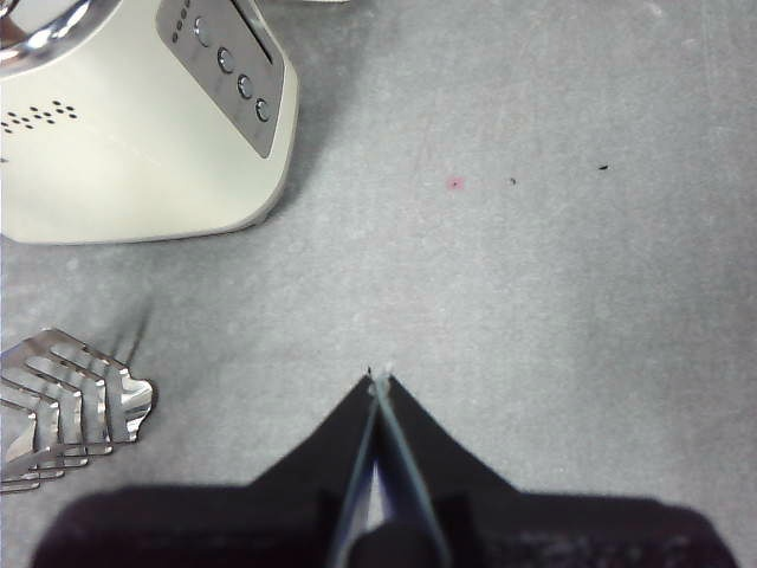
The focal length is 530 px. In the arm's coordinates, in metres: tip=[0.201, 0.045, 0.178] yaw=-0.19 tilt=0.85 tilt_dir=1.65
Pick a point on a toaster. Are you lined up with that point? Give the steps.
Toaster: at (150, 109)
Going straight down, the gripper lands at: (478, 464)
Error right in the picture: about -0.131 m
Error up in the picture: about 0.153 m
Picture right, in the arm's axes = (cos(yaw), sin(yaw)) = (cos(-0.19), sin(-0.19)) = (0.982, -0.189)
Picture up, in the arm's axes = (-sin(yaw), cos(yaw)) = (0.189, 0.982)
Move = error right * picture right + error up * picture up = -0.131 * (0.982, -0.189) + 0.153 * (0.189, 0.982) = (-0.100, 0.175) m
Target = tip + move = (0.201, 0.045) + (-0.100, 0.175) = (0.101, 0.220) m
Distance to move = sqrt((-0.100)^2 + 0.175^2) = 0.202 m
Lined up (within 0.02 m)? 0.202 >= 0.02, so no
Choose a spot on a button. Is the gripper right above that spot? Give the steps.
Button: at (225, 56)
Going straight down, the gripper lands at: (478, 464)
Error right in the picture: about -0.109 m
Error up in the picture: about 0.203 m
Picture right, in the arm's axes = (cos(yaw), sin(yaw)) = (cos(-0.19), sin(-0.19)) = (0.982, -0.189)
Picture up, in the arm's axes = (-sin(yaw), cos(yaw)) = (0.189, 0.982)
Move = error right * picture right + error up * picture up = -0.109 * (0.982, -0.189) + 0.203 * (0.189, 0.982) = (-0.069, 0.220) m
Target = tip + move = (0.201, 0.045) + (-0.069, 0.220) = (0.132, 0.265) m
Distance to move = sqrt((-0.069)^2 + 0.220^2) = 0.231 m
Lined up (within 0.02 m)? 0.231 >= 0.02, so no
